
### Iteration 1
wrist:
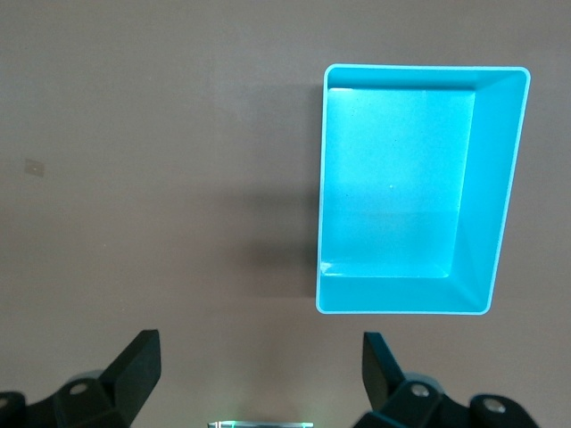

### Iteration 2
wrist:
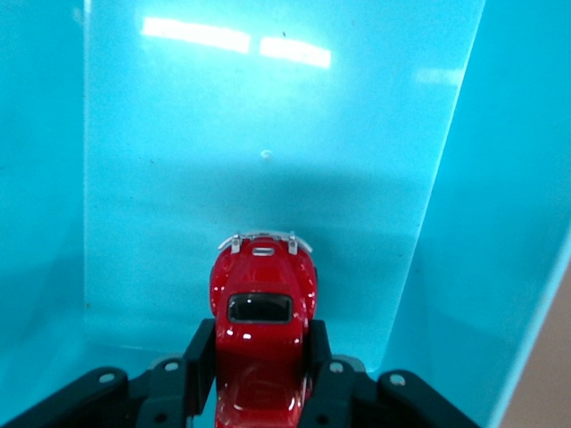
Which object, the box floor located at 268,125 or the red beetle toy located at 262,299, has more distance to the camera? The box floor
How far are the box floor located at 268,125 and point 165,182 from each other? ~7.3 cm
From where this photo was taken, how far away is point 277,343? ~13.0 cm
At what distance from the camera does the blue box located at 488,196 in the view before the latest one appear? ~46.6 cm
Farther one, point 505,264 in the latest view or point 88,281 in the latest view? Point 88,281 in the latest view
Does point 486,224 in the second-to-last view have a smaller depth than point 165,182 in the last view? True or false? False
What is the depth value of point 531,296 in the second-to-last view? ~57.8 cm
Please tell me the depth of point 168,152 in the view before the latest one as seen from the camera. ~52.3 cm
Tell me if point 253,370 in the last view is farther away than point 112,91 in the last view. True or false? False
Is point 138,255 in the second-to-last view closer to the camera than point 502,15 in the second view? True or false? False
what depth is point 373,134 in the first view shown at ~51.3 cm
